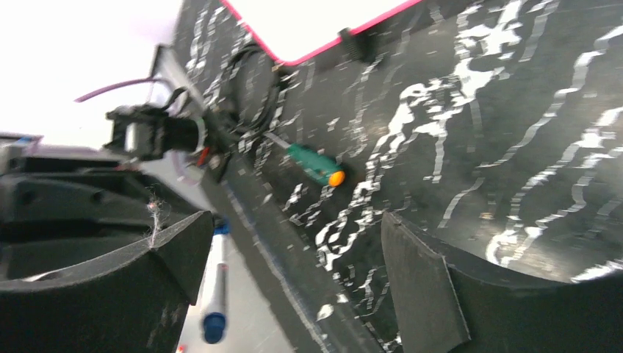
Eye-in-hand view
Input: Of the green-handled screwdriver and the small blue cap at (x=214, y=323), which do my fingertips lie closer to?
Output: small blue cap
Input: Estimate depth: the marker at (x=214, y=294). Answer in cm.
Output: 14.6
